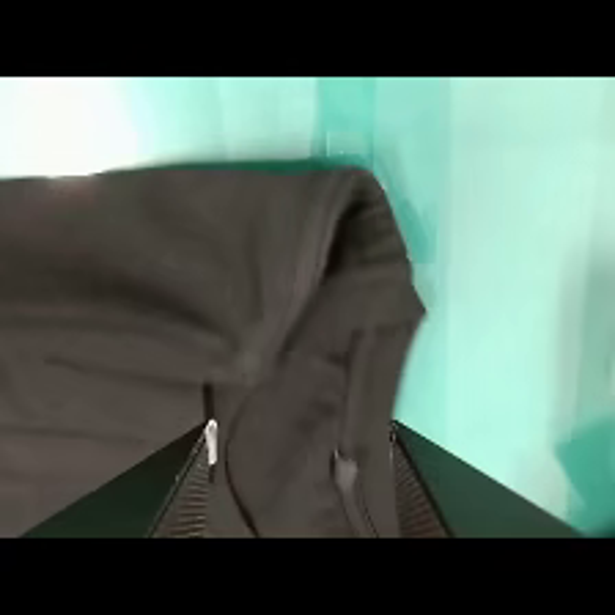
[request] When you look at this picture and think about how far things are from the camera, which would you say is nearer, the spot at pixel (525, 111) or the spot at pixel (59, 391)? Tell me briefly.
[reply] The spot at pixel (525, 111).
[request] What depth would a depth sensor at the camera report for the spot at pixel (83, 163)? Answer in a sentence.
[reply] I'd say 27.0 centimeters.
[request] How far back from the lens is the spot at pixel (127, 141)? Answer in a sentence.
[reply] Its depth is about 26.7 centimeters.
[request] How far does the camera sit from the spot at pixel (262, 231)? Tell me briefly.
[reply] Roughly 26.9 centimeters from the viewpoint.
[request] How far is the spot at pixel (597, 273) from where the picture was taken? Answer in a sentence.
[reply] Its depth is about 27.7 centimeters.
